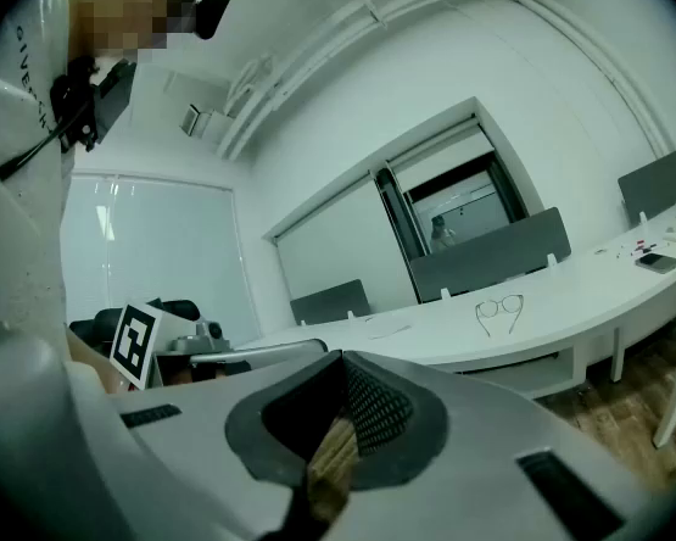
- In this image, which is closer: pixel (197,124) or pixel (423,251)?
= pixel (423,251)
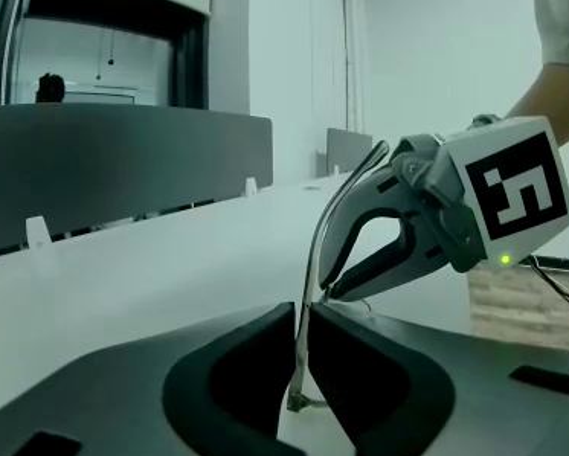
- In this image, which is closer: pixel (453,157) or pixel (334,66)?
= pixel (453,157)
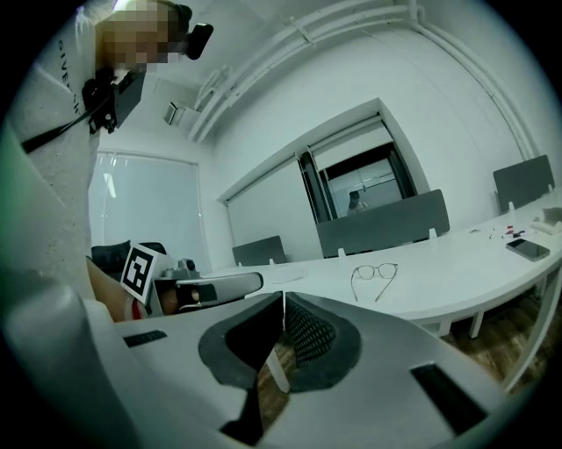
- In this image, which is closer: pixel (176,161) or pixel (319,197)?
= pixel (319,197)
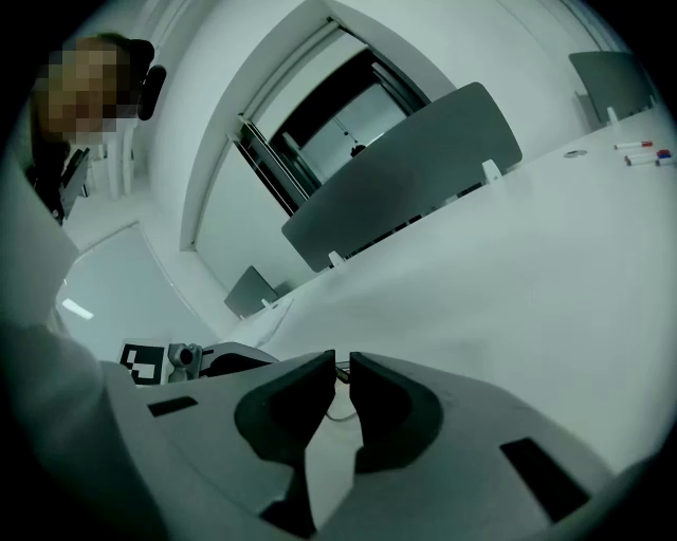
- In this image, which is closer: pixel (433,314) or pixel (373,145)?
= pixel (433,314)
